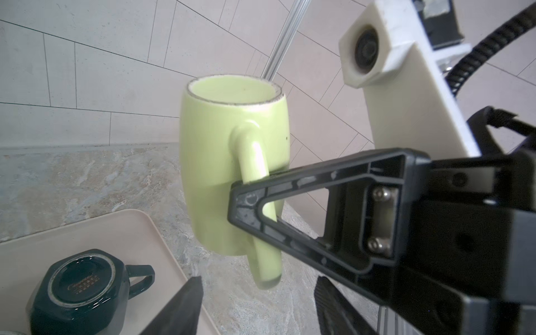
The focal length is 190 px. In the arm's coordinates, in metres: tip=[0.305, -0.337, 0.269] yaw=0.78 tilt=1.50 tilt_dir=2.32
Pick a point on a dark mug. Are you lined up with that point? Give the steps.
Dark mug: pixel (81, 290)
Going straight down, the gripper lands at: (260, 281)
Error right in the image ~ -0.108 m
Error up in the image ~ 0.038 m (measured in the arm's xy plane; from this camera angle, the point appears below the landing spot)
Image right, in the arm's axes = (cos(yaw), sin(yaw)) = (cos(0.78), sin(0.78)) = (0.711, 0.703)
Image up, in the arm's axes = (-sin(yaw), cos(yaw)) = (-0.703, 0.711)
Move = error right * image right + error up * image up = -0.108 * (0.711, 0.703) + 0.038 * (-0.703, 0.711) = (-0.104, -0.049) m
Goal = tip + move = (0.305, -0.337) + (-0.104, -0.049) = (0.201, -0.386) m
Distance to move = sqrt((-0.104)**2 + (-0.049)**2) = 0.115 m
Lined up (within 0.02 m)? 0.115 >= 0.02, so no
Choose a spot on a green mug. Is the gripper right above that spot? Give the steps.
Green mug: pixel (232, 174)
Going straight down, the gripper lands at: (260, 281)
Error right in the image ~ -0.032 m
Error up in the image ~ 0.026 m
Image right, in the arm's axes = (cos(yaw), sin(yaw)) = (cos(0.78), sin(0.78)) = (0.711, 0.703)
Image up, in the arm's axes = (-sin(yaw), cos(yaw)) = (-0.703, 0.711)
Move = error right * image right + error up * image up = -0.032 * (0.711, 0.703) + 0.026 * (-0.703, 0.711) = (-0.041, -0.004) m
Goal = tip + move = (0.305, -0.337) + (-0.041, -0.004) = (0.264, -0.341) m
Distance to move = sqrt((-0.041)**2 + (-0.004)**2) = 0.041 m
Lined up (within 0.02 m)? 0.041 >= 0.02, so no
